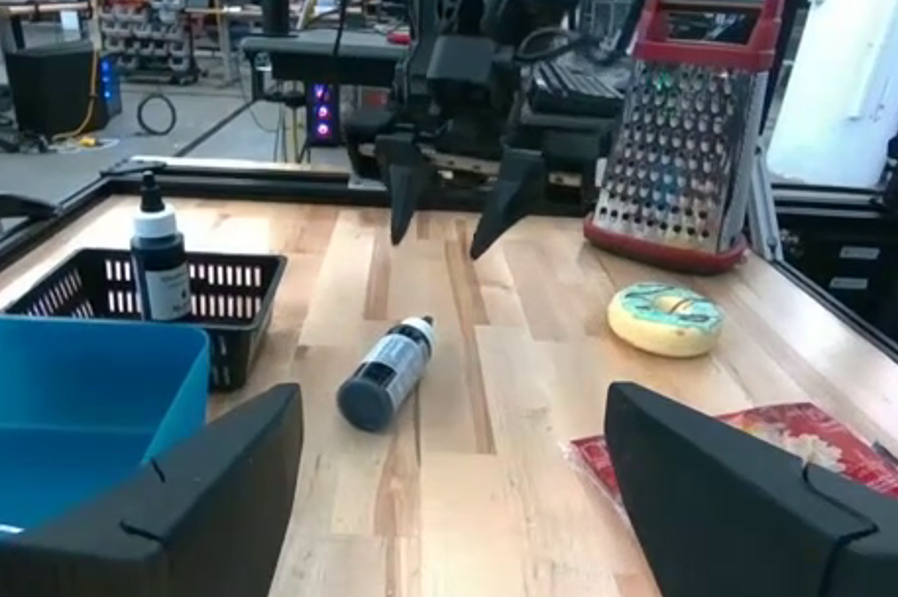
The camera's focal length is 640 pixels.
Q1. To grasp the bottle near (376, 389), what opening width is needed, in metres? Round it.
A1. 0.03m.

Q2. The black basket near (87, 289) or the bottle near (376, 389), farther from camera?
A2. The black basket.

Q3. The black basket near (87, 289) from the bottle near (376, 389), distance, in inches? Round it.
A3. 10in.

